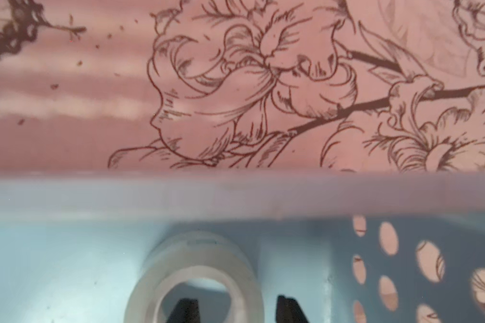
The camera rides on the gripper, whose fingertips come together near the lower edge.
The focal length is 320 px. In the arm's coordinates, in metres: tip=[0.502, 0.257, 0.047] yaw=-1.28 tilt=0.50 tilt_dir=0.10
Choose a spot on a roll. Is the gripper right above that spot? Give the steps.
Roll: pixel (193, 255)
Spot straight below the gripper: (236, 299)
Error right in the image ≈ -0.015 m
Error up in the image ≈ 0.014 m
Image right, in the arm's axes = (cos(yaw), sin(yaw)) = (cos(-1.28), sin(-1.28)) = (0.287, -0.958)
Image up, in the arm's axes = (-sin(yaw), cos(yaw)) = (0.958, 0.287)
Move = error right × image right + error up × image up = -0.015 × (0.287, -0.958) + 0.014 × (0.958, 0.287) = (0.009, 0.018) m
Target = tip + move = (0.502, 0.257) + (0.009, 0.018) = (0.511, 0.275) m
Length of the move = √(0.009² + 0.018²) = 0.02012 m
Lined up (within 0.02 m)? 0.02012 ≥ 0.02, so no
